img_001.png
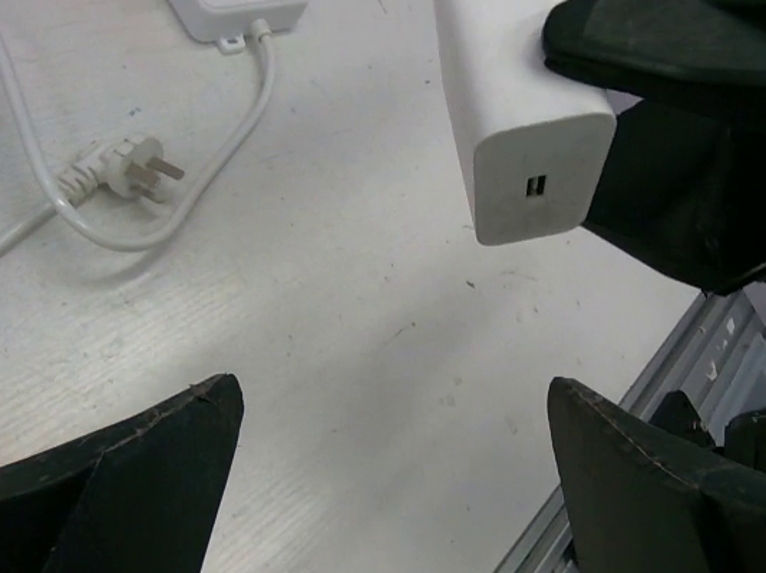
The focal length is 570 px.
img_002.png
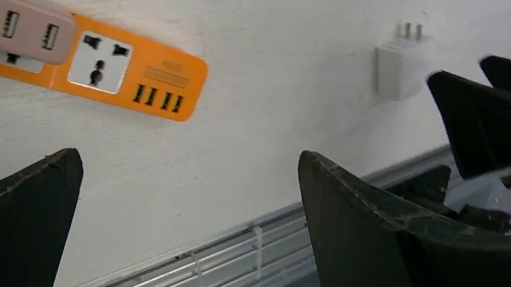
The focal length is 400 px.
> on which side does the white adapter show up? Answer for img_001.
Left
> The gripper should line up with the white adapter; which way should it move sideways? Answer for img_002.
Right
